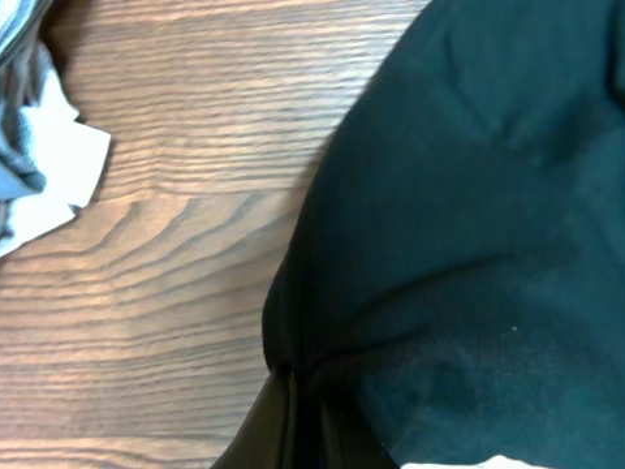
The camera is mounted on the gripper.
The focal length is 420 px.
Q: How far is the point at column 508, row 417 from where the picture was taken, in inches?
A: 7.8 inches.
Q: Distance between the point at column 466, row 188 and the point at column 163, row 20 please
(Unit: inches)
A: 6.7 inches.
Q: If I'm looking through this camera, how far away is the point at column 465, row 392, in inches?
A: 7.7 inches.
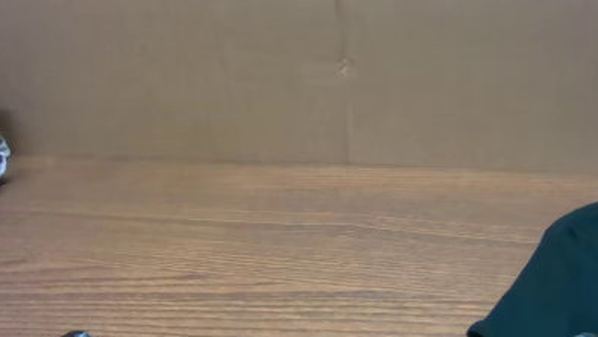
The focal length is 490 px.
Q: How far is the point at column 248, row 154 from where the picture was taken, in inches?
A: 26.7 inches.
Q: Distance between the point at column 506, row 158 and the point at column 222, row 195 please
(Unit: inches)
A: 13.7 inches.
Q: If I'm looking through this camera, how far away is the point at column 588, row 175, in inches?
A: 22.2 inches.
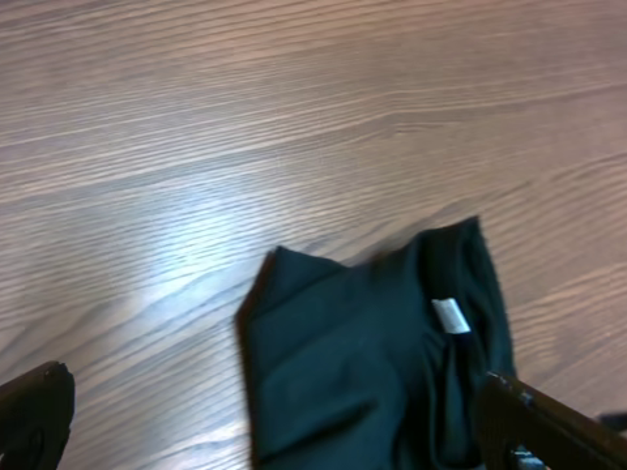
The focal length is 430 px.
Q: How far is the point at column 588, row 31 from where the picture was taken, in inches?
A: 22.5 inches.
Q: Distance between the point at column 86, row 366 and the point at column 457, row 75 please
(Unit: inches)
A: 18.1 inches.
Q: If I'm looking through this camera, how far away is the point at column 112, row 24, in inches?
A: 13.5 inches.
